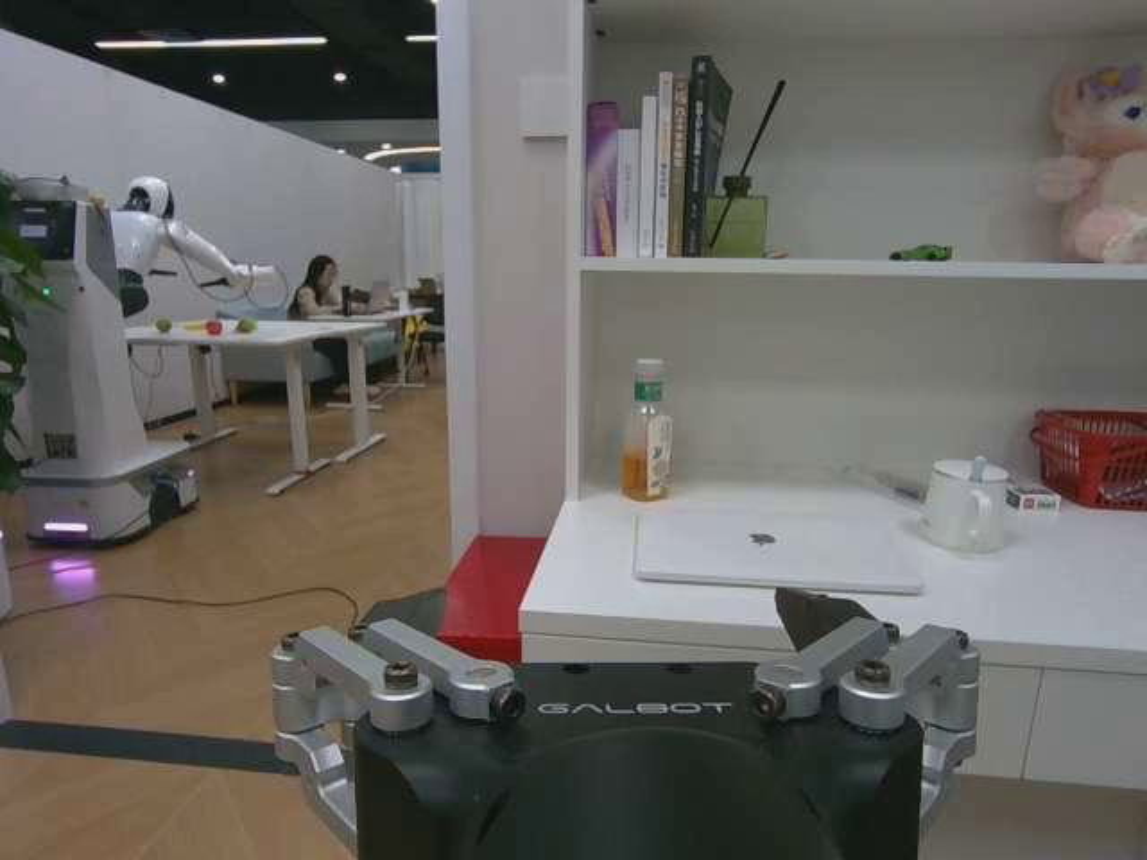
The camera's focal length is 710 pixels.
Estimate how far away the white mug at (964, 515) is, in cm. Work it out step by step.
Physical span ≈ 11.1 cm
Opposite edges: (962, 551), (968, 461)
Apparent span = √((968 - 962)² + (551 - 461)²) = 90 px
Depth = focal length × physical span / apparent span = 710 × 11.1 / 90 = 87.6 cm
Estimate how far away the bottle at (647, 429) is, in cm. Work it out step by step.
Physical span ≈ 6.4 cm
Opposite edges: (626, 428), (670, 431)
Apparent span = √((670 - 626)² + (431 - 428)²) = 44 px
Depth = focal length × physical span / apparent span = 710 × 6.4 / 44 = 103.3 cm
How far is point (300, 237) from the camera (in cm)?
613.0
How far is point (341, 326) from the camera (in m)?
4.111
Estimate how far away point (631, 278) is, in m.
1.166
